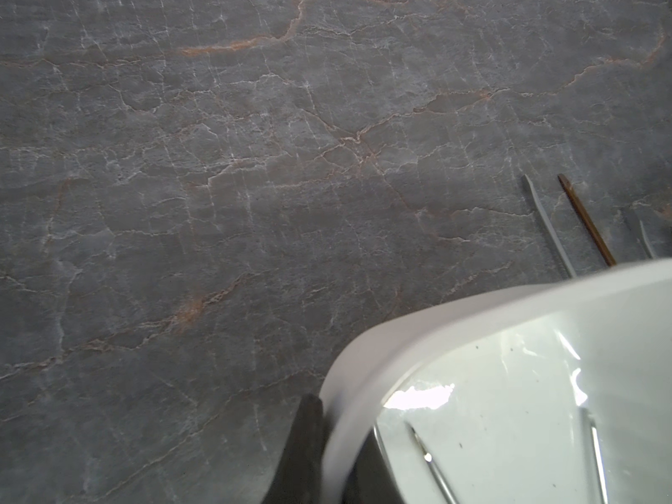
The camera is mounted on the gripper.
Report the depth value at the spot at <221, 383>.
14.9 centimeters
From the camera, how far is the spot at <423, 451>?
15.4 centimeters
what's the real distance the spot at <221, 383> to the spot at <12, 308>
11.1 centimeters
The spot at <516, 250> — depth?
21.2 centimeters
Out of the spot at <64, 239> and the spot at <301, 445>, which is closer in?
The spot at <301, 445>
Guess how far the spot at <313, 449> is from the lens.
7.1 centimeters
